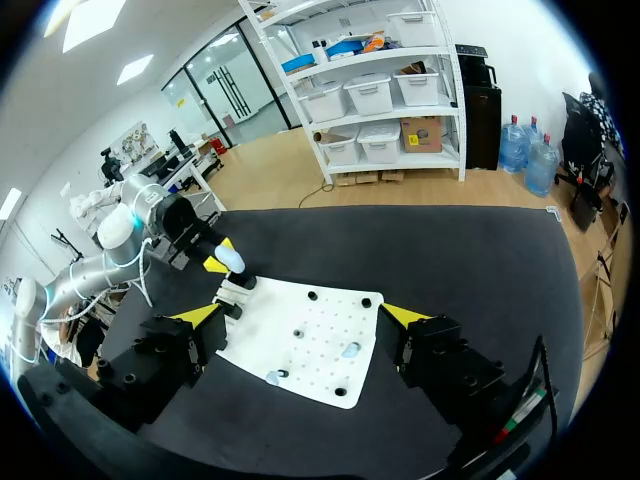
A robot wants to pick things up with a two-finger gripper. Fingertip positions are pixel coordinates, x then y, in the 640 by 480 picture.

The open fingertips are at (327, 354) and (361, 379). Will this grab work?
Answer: No

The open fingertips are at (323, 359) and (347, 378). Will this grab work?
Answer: No

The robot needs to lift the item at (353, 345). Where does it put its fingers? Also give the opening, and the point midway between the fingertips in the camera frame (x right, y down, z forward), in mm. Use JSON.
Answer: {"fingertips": [[343, 341], [360, 358]], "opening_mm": 33, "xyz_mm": [54, 142, 225]}

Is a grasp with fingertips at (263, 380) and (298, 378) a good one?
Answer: Yes

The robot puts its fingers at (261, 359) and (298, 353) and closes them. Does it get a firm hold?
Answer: No

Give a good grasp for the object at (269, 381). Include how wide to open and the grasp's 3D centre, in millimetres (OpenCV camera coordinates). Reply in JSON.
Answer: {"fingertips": [[260, 382], [301, 375]], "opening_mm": 60, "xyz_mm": [-36, 187, 222]}

